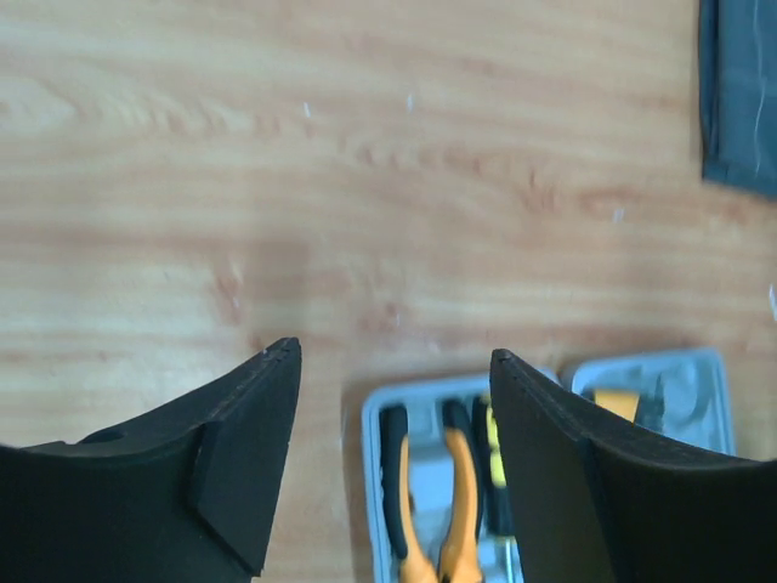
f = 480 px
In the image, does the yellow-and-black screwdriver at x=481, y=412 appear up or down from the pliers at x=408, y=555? up
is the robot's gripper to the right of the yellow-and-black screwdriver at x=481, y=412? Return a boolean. false
